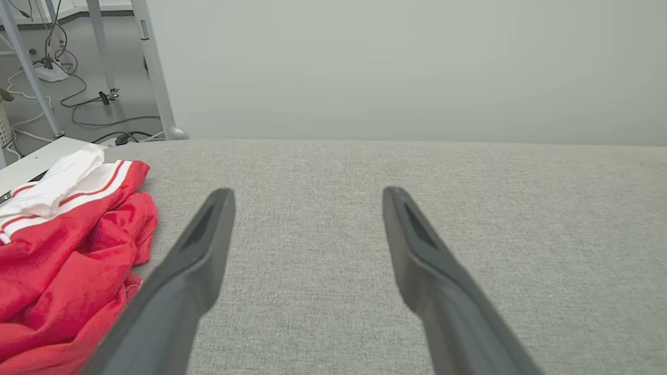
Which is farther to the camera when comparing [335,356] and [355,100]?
[355,100]

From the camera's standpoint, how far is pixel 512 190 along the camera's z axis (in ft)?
1.244

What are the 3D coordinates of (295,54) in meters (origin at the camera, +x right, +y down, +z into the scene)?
(-0.064, -0.228, 0.627)

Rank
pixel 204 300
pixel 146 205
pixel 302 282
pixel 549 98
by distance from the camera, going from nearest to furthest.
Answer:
1. pixel 204 300
2. pixel 302 282
3. pixel 146 205
4. pixel 549 98

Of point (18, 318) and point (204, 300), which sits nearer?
point (204, 300)

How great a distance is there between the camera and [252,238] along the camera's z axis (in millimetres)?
312

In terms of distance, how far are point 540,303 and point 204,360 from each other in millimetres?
228

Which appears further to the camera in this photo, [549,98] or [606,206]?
[549,98]

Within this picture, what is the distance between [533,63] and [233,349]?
61.6 centimetres

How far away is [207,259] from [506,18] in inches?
25.04

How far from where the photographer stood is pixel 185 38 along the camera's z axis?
24.38 inches

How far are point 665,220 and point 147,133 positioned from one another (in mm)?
1207

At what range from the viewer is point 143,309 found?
0.067 metres

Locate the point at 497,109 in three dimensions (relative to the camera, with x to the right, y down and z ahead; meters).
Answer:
(0.279, -0.135, 0.668)

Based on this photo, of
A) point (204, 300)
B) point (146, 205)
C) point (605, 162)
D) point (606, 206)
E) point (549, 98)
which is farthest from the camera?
point (549, 98)

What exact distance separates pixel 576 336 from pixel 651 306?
0.068 metres

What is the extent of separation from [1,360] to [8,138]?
1.353 meters

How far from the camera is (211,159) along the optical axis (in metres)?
0.423

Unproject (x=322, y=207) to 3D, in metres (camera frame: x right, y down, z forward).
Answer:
(-0.011, 0.018, 0.348)

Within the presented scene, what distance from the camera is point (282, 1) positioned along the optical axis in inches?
22.68

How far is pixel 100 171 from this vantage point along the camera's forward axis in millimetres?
335

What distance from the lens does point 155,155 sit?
17.19 inches

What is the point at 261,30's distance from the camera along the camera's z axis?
0.605 meters
